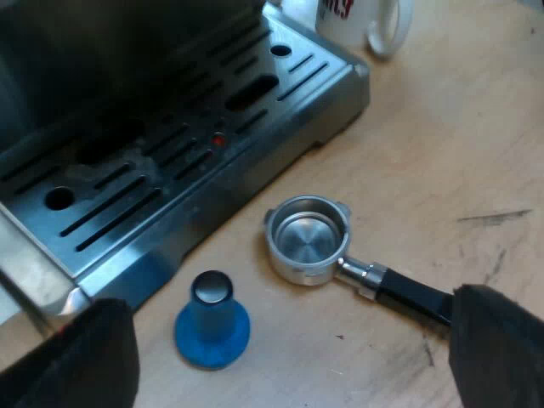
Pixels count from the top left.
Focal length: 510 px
Of the two, pixel column 117, row 329 and pixel column 363, row 295, which one is farther back?
[1] pixel column 117, row 329
[2] pixel column 363, row 295

2

I'm trying to tell which is farther from the camera, pixel column 399, row 377 or pixel column 389, row 232.
[1] pixel column 389, row 232
[2] pixel column 399, row 377

1

is pixel column 216, row 160 closer than 80 cm to the camera
[1] No
[2] Yes

2

Please report the distance between the lens and pixel column 400, row 195.
[1] 43.6 cm
[2] 26.1 cm
[3] 9.3 cm
[4] 15.6 cm

1

For this image, determine the depth of pixel column 293, row 100.
[1] 13.7 cm
[2] 23.7 cm
[3] 41.1 cm
[4] 71.2 cm

3

How far off is pixel column 117, row 329 from pixel column 399, row 377?
[1] 39.9 cm
[2] 27.8 cm

2

If you measured straight from pixel column 363, row 295 to pixel column 389, row 232 with a ruler, what would you get?
[1] 6.6 cm
[2] 10.1 cm

1

